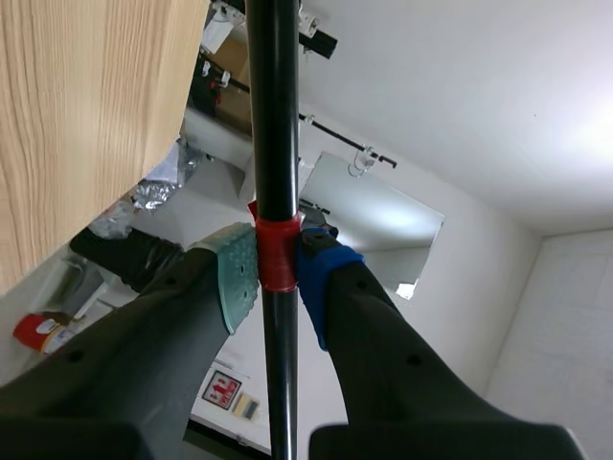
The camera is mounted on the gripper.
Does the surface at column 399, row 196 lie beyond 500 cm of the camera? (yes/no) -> no
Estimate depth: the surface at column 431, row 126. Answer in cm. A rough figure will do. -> That's 203 cm.
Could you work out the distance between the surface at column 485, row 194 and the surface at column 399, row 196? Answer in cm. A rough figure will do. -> Roughly 55 cm in a straight line.
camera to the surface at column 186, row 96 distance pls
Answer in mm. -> 419 mm from the camera.
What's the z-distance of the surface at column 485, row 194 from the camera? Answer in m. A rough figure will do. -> Somewhere near 2.43 m.
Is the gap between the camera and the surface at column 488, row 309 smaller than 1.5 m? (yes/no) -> no
